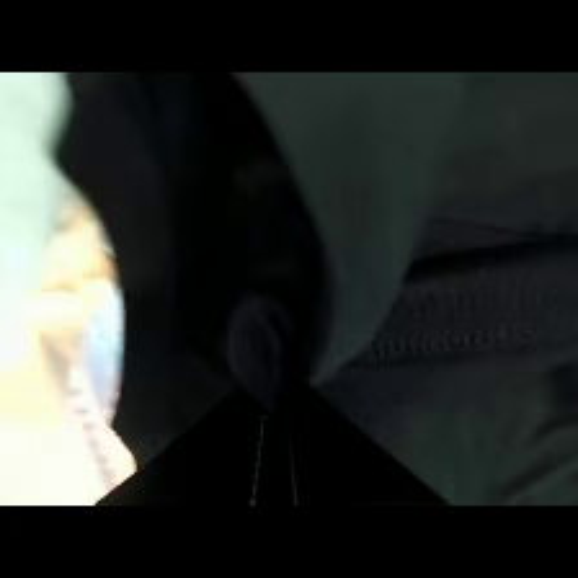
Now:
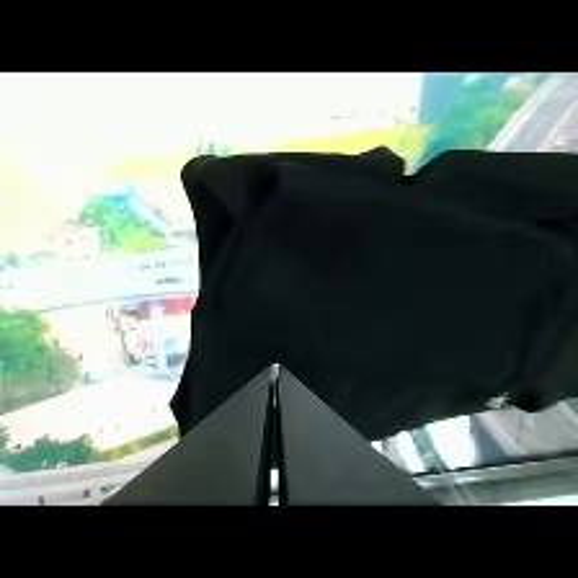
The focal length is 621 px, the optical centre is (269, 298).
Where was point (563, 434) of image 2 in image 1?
out of view
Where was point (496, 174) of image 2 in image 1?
out of view
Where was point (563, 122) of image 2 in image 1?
out of view
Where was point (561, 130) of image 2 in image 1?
out of view
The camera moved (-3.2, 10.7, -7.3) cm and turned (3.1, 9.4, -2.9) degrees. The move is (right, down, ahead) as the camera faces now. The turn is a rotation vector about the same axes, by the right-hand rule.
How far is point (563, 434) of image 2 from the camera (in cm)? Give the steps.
In image 1: out of view, so can't triangulate
Estimated depth ≈ 46.8 cm
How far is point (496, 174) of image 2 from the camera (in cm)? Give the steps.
In image 1: out of view, so can't triangulate
Estimated depth ≈ 33.8 cm
